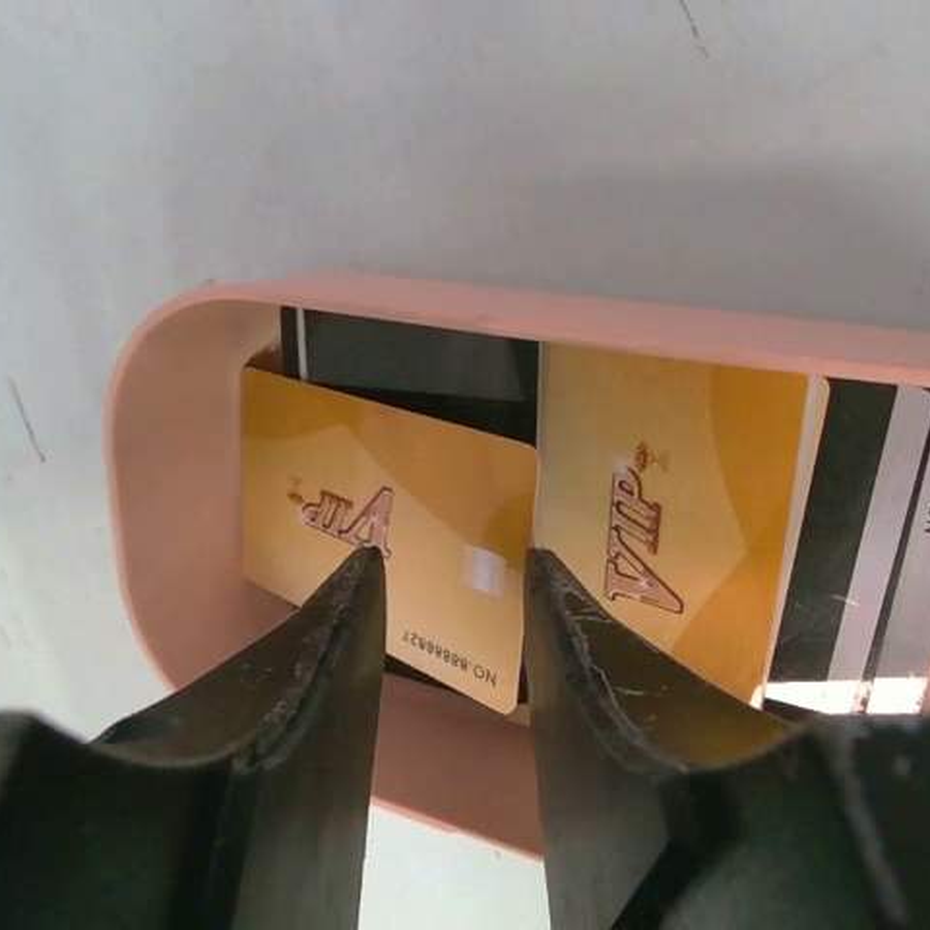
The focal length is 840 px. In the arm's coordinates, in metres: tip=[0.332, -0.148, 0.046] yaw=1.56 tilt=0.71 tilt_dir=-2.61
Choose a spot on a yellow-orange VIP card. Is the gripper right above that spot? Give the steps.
Yellow-orange VIP card: at (677, 440)
Where the gripper would land: (465, 555)
Offset right in the picture ≈ 0.036 m
Offset up in the picture ≈ 0.025 m
Picture right, in the arm's axes = (cos(yaw), sin(yaw)) = (cos(1.56), sin(1.56)) = (0.011, 1.000)
Picture up, in the arm's axes = (-sin(yaw), cos(yaw)) = (-1.000, 0.011)
Move = offset right × picture right + offset up × picture up = 0.036 × (0.011, 1.000) + 0.025 × (-1.000, 0.011) = (-0.025, 0.036) m
Goal = tip + move = (0.332, -0.148) + (-0.025, 0.036) = (0.307, -0.112) m
Distance to move = √((-0.025)² + 0.036²) = 0.044 m
Lined up (within 0.02 m)? 0.044 ≥ 0.02, so no
